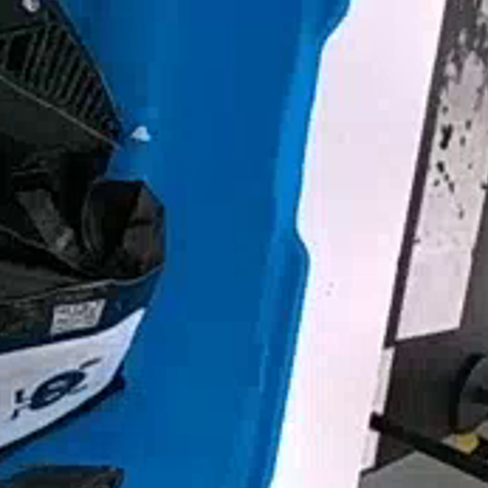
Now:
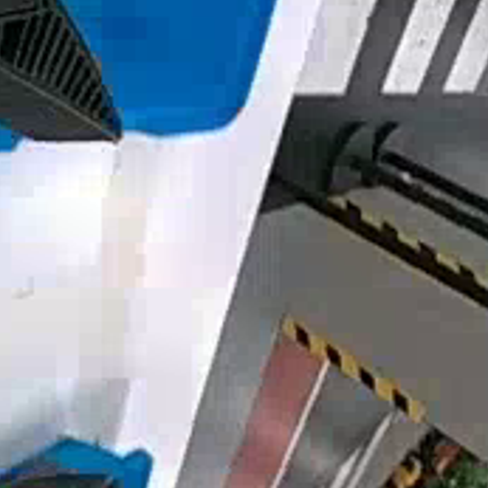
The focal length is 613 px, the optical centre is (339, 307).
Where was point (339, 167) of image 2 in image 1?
[464, 403]
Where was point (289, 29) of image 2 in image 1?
[350, 335]
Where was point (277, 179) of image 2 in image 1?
[391, 427]
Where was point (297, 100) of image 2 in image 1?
[405, 343]
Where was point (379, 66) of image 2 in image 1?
out of view
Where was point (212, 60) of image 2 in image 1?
[213, 437]
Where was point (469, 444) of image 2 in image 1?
out of view
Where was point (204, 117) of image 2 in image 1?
out of view
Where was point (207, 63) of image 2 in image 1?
[205, 442]
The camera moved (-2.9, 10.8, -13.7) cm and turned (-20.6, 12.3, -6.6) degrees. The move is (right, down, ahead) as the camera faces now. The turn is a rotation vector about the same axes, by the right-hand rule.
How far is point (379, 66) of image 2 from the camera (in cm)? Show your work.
Match in image 1: out of view, so can't triangulate
Depth: about 242.1 cm
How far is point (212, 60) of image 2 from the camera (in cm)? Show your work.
Match in image 1: (213, 437)
Lens distortion: small
Without the rotation = (213, 437) rotated by (20.6, -12.3, 6.6) degrees = (65, 190)
Shift in x = 65 - 212 = -147 px
Pixels from centre = 65 - 339 = -274 px
Depth = (focal length * move right - pixels from centre * move ahead) / shift = (613 * (-2.9) - (-274) * (-13.7)) / (-147) = (-1777.7 - 3753.8) / (-147) = -5531.5 / (-147) = 37.6 cm
